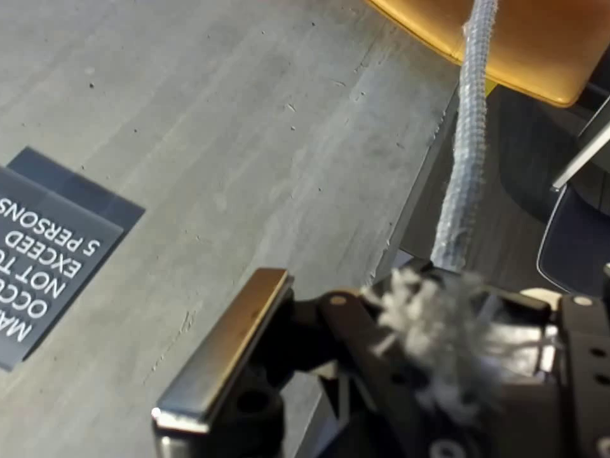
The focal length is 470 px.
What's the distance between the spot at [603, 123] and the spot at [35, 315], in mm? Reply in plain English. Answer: The segment joining the spot at [603, 123] and the spot at [35, 315] has a length of 1152 millimeters.
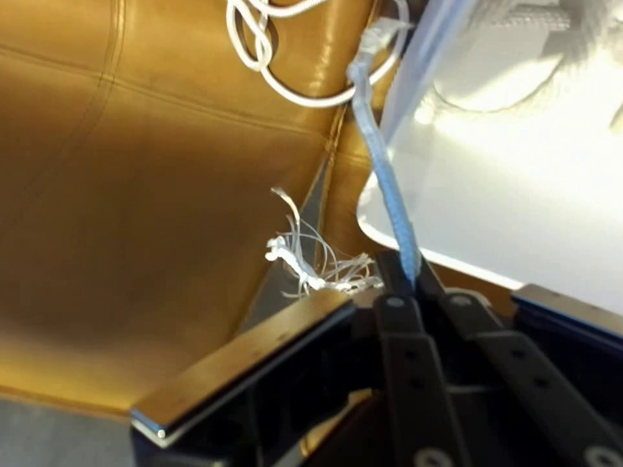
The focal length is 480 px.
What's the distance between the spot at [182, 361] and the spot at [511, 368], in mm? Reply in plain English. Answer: The segment joining the spot at [182, 361] and the spot at [511, 368] has a length of 232 millimeters.
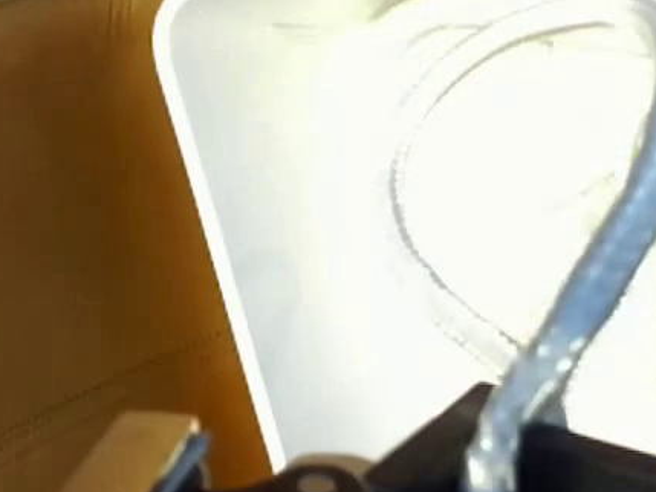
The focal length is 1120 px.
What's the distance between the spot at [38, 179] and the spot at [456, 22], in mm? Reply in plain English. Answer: The segment joining the spot at [38, 179] and the spot at [456, 22] has a length of 212 millimeters.
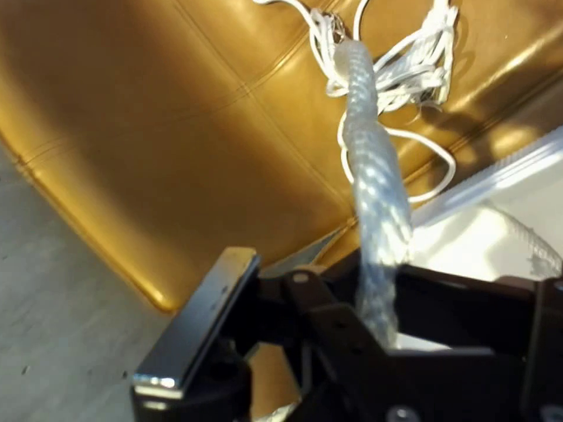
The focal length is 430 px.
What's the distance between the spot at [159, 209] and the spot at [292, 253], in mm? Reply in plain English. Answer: The segment joining the spot at [159, 209] and the spot at [292, 253] has a length of 134 millimeters.
